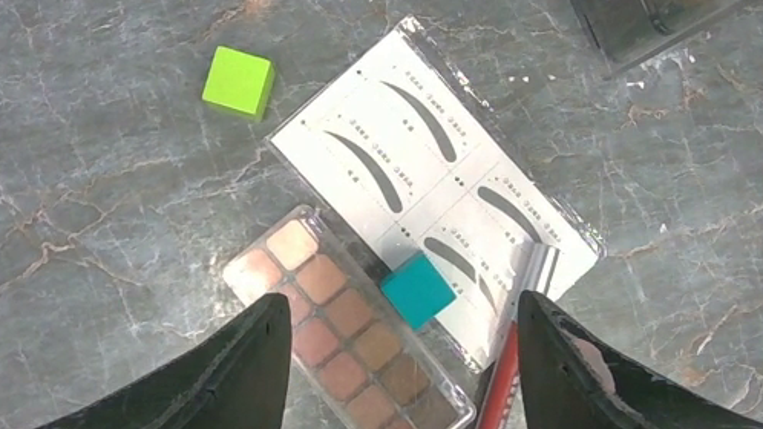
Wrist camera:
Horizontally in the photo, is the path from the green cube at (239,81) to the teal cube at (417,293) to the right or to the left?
Right
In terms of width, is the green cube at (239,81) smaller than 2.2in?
Yes
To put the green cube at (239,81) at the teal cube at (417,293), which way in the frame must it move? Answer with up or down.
Down
